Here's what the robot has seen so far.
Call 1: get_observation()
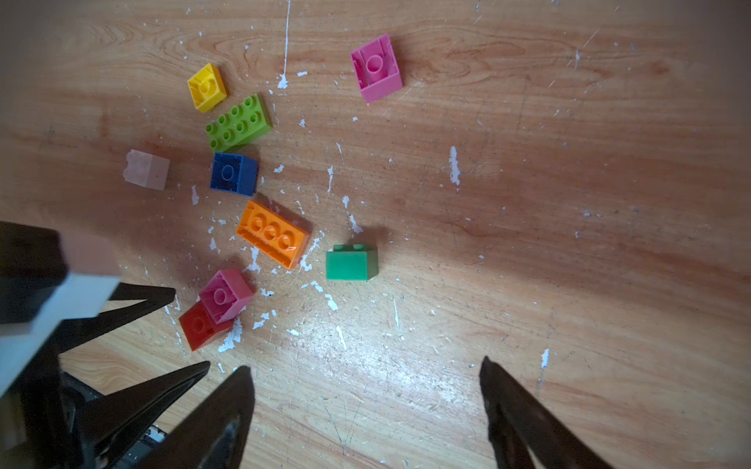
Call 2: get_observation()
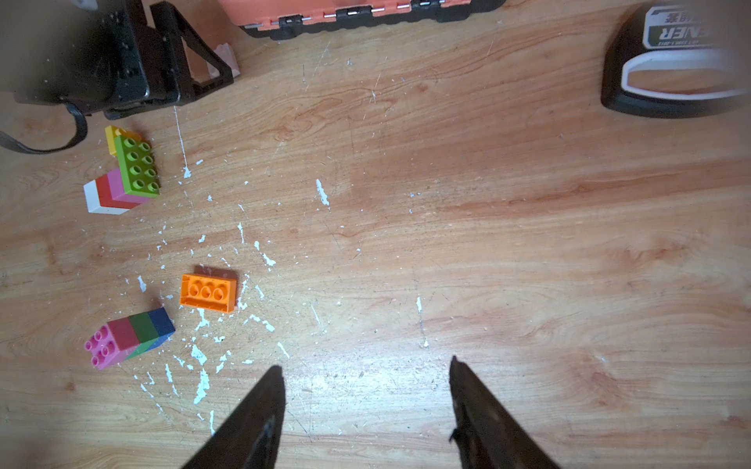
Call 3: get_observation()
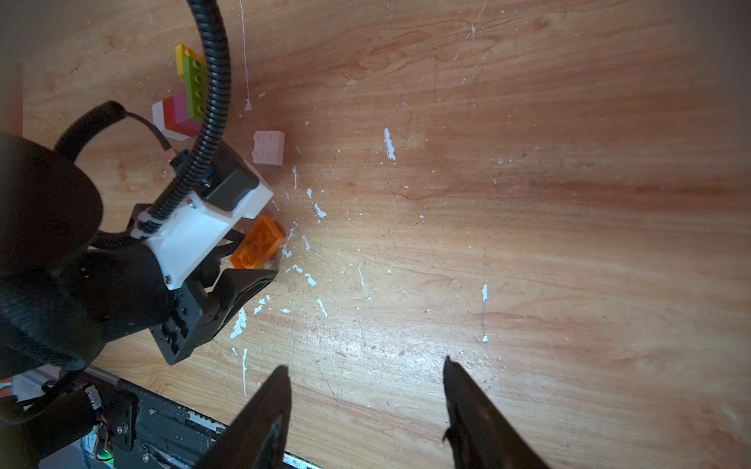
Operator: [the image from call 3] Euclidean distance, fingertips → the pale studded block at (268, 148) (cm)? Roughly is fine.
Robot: It measures 25 centimetres.
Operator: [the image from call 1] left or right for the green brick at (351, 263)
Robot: Left for the green brick at (351, 263).
